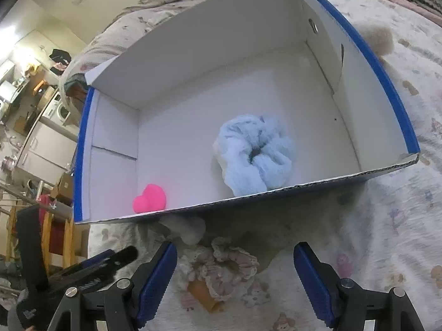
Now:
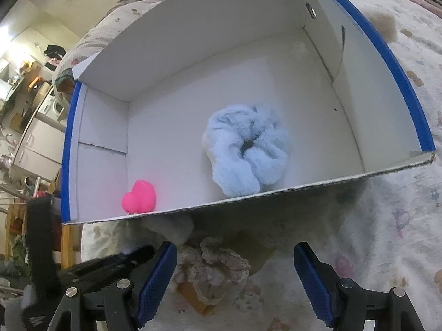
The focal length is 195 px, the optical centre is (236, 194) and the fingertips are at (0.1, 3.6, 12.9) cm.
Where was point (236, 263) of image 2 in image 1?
[245, 260]
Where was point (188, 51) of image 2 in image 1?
[198, 62]
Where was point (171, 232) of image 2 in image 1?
[186, 232]
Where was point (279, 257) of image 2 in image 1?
[284, 255]
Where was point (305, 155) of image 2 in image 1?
[307, 161]
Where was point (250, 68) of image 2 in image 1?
[257, 80]
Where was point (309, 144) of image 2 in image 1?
[311, 151]
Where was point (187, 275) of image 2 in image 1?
[197, 274]
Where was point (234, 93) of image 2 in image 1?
[242, 104]
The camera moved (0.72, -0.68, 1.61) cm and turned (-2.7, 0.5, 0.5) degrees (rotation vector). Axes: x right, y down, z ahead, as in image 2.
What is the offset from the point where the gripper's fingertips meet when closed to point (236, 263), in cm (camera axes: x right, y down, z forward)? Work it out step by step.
In image 1: (245, 260)
Lens distortion: small
Corrected for the turn = (245, 260) rotated by (2.7, -0.5, -0.5) degrees = (244, 250)
Parallax in y = 250 - 263 = -13 px
Pixels from centre = 250 - 194 = 56 px
Depth = (focal length · move down - pixels from centre · move ahead) / parallax = (195 · (-0.68) - 56 · 1.61) / (-13) = (-132.6 - 90.16) / (-13) = -222.76 / (-13) = 17.1 cm
Right of the camera ≈ 0.0 cm
Down from the camera ≈ 6.4 cm
From the fingertips = (right, down, depth) - fingertips = (0.0, 6.4, 17.1) - (0.1, 3.6, 12.9) = (-0.1, 2.8, 4.2) cm
Between the fingers? no
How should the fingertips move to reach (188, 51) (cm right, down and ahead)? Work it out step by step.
In image 1: (198, 62)
Lens distortion: too large to triangulate
Estimated depth ≈ 21.5 cm
Right of the camera ≈ -6.9 cm
Down from the camera ≈ -20.5 cm
From the fingertips = (right, down, depth) - fingertips = (-6.9, -20.5, 21.5) - (0.1, 3.6, 12.9) = (-7.0, -24.1, 8.6) cm
Between the fingers? no
